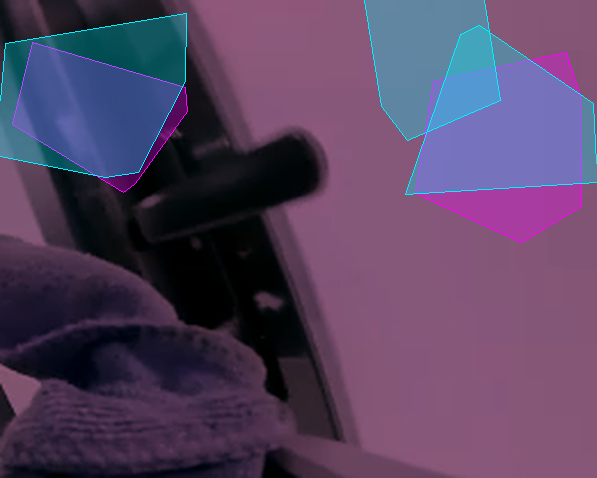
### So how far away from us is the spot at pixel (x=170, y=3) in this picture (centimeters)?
18.6 centimeters.

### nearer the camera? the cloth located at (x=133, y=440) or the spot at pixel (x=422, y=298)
The cloth located at (x=133, y=440).

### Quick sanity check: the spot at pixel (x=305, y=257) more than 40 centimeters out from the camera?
Nope.

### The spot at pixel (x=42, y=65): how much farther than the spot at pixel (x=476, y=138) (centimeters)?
3.8 centimeters.

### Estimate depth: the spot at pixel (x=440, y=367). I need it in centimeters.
19.4 centimeters.

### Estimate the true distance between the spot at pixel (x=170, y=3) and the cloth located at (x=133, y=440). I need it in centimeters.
23.7 centimeters.

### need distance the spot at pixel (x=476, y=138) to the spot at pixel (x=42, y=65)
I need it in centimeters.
28.5 centimeters.

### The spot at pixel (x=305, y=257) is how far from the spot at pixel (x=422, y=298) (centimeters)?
6.9 centimeters.

